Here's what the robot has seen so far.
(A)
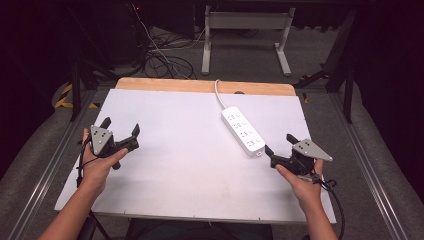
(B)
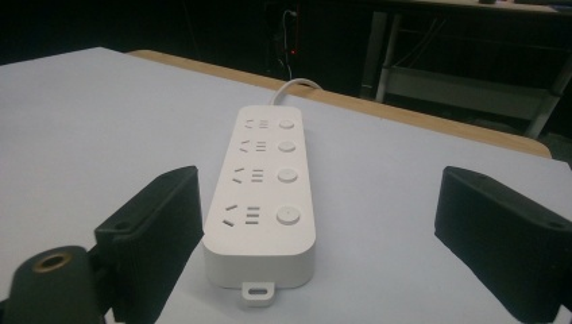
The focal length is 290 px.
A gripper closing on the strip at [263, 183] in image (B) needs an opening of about 6.6 centimeters.
